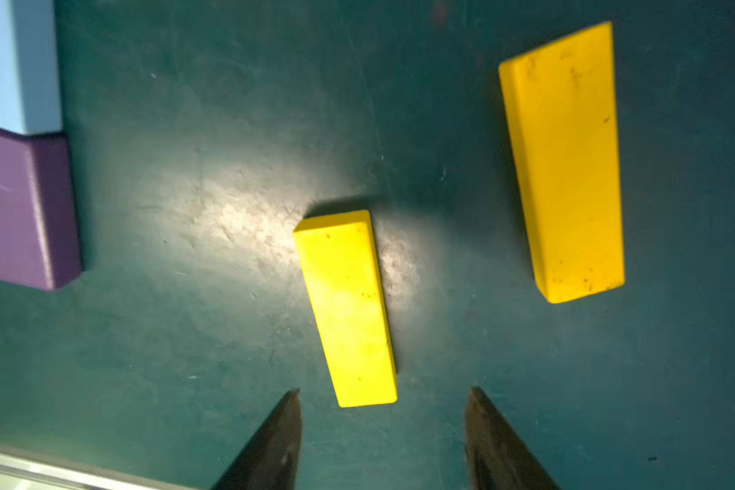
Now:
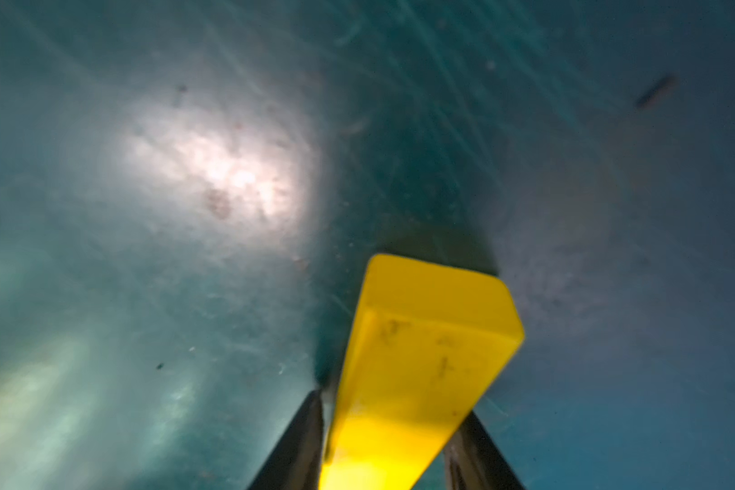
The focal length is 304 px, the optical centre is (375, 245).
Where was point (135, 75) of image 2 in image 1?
out of view
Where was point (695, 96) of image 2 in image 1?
out of view
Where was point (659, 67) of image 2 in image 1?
out of view
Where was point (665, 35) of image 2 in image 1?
out of view
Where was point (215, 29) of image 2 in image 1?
out of view
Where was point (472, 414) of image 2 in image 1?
on the gripper
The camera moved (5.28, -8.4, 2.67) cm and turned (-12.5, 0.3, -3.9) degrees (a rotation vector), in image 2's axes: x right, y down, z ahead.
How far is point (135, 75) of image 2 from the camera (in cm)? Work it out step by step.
Same point in image 1: out of view, so can't triangulate
Depth by eye ~ 4.6 cm
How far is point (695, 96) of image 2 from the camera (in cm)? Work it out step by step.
Same point in image 1: out of view, so can't triangulate
Depth by eye ~ 4.4 cm
